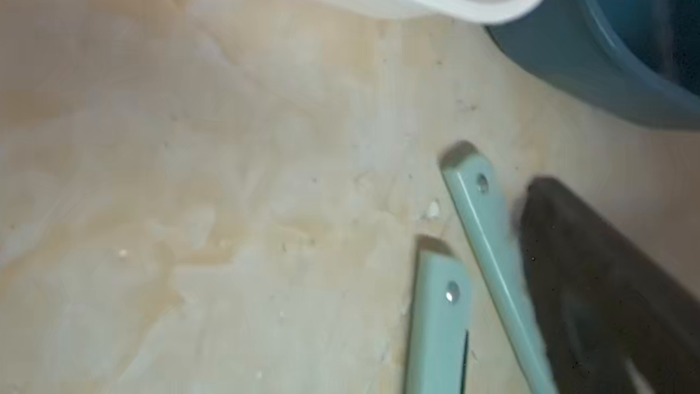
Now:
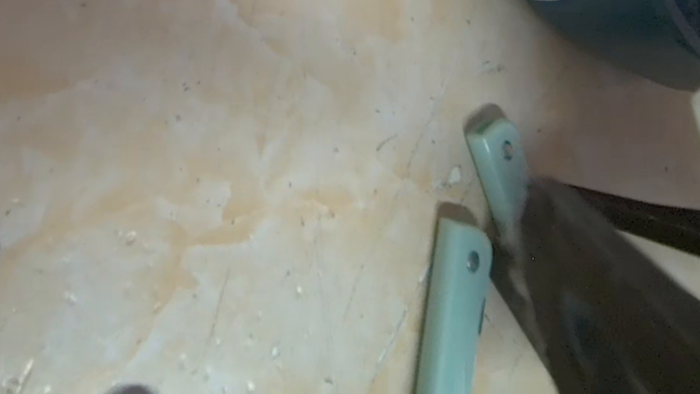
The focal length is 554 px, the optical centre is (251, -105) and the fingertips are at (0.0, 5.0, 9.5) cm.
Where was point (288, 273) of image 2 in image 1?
[271, 298]
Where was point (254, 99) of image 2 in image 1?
[236, 131]
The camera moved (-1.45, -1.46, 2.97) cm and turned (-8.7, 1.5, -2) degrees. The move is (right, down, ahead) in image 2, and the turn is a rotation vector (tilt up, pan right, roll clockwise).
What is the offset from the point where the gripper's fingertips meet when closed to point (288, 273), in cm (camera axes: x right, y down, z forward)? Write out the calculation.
Match in image 1: (271, 298)
Lens distortion: small
Corrected for the turn = (271, 298) rotated by (8.7, -1.5, 2) degrees = (244, 181)
Parallax in y = 181 − 273 = -92 px
Pixels from centre = 181 − (-105) = 286 px
Depth = (focal length × move down − pixels from centre × move ahead) ÷ parallax = (554 × (-1.46) − 286 × 2.97) ÷ (-92) = (-808.84 − 849.42) ÷ (-92) = -1658.26 ÷ (-92) = 18.0 cm
Right of the camera ≈ 1.2 cm
Down from the camera ≈ 11.5 cm
From the fingertips = (right, down, depth) − fingertips = (1.2, 11.5, 18.0) − (0.0, 5.0, 9.5) = (1.2, 6.5, 8.5) cm
Would the fingertips close on that exact spot? no
